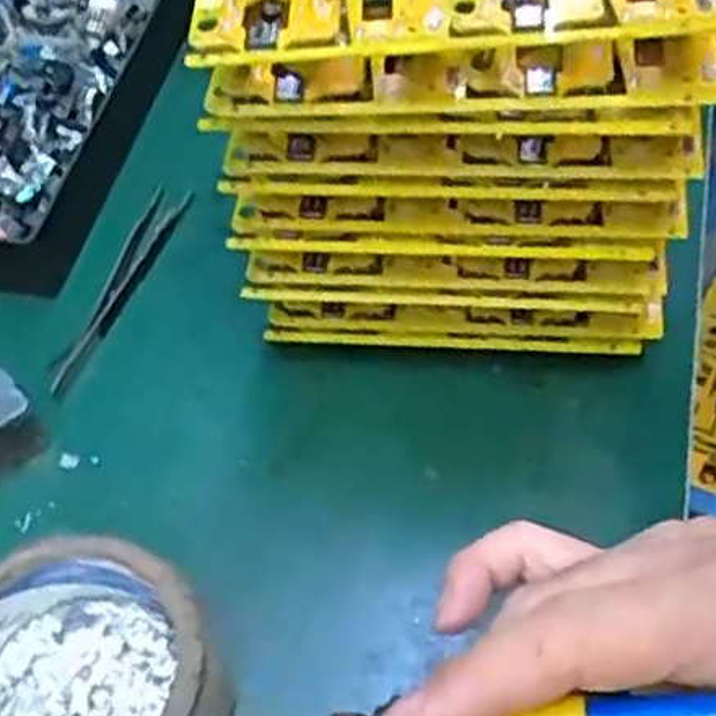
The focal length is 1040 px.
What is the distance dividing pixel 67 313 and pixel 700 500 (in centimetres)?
39.5

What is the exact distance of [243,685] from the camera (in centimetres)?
33.6

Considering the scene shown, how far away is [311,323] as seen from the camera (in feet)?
1.28

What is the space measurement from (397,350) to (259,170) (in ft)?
0.34

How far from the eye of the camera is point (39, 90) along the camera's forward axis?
476 mm

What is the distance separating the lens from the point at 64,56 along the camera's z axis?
49.0cm

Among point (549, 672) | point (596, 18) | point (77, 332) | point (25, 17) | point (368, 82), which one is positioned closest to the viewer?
point (549, 672)

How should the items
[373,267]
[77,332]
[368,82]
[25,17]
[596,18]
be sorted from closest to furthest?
[596,18], [368,82], [373,267], [77,332], [25,17]

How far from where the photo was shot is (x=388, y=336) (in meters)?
0.39

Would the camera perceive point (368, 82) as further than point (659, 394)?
No

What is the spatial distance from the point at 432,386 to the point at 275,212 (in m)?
0.10

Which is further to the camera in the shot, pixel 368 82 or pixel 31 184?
pixel 31 184

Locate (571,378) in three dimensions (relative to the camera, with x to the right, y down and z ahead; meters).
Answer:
(0.081, 0.008, 0.391)

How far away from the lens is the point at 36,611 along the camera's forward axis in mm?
345

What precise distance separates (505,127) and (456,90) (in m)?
0.02

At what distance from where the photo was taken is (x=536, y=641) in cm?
23.2

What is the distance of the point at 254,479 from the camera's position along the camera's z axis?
0.38 meters

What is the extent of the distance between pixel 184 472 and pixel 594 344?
0.518 feet

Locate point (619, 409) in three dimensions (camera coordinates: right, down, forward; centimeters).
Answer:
(9.8, 1.9, 38.8)

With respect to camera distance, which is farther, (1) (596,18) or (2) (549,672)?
(1) (596,18)

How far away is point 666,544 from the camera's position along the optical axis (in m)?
0.26

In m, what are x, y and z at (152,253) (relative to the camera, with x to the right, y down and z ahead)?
(-0.088, -0.045, 0.446)

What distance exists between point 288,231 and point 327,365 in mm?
69
